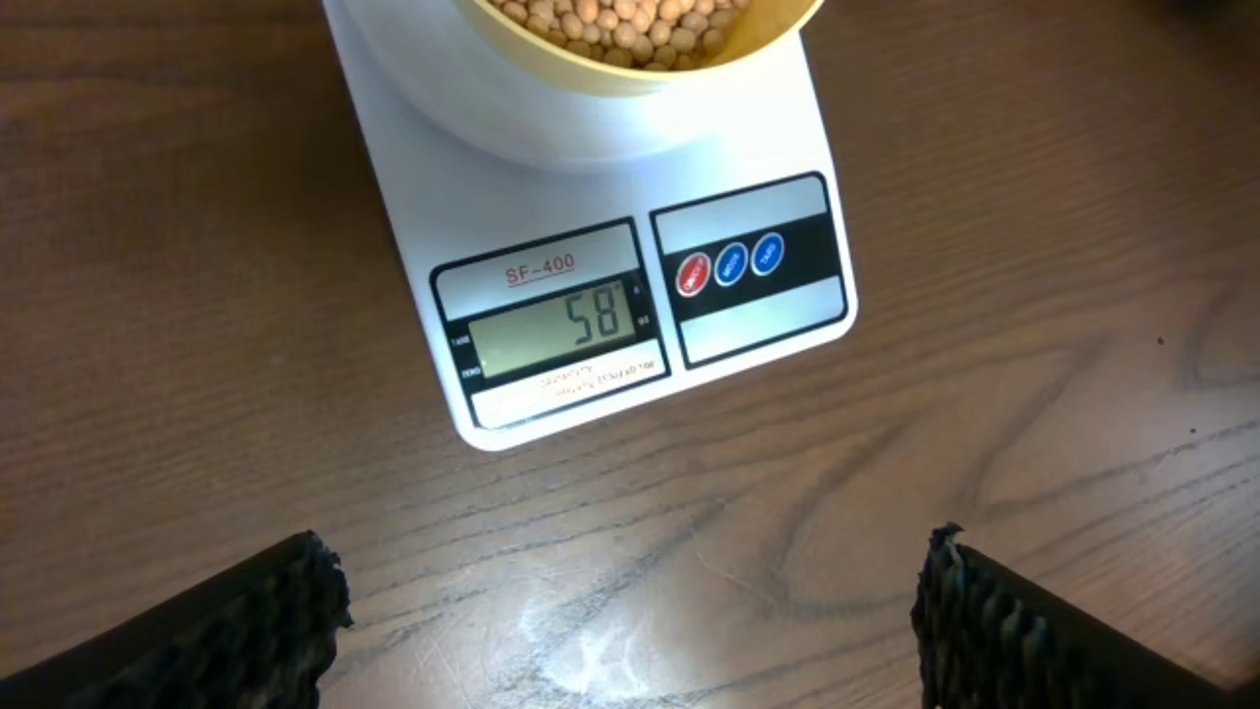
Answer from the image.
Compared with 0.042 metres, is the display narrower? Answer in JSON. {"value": true}
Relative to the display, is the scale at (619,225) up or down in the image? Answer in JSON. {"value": "up"}
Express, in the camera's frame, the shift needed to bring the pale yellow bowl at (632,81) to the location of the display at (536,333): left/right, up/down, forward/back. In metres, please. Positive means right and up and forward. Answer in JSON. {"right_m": -0.031, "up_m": -0.057, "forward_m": 0.058}
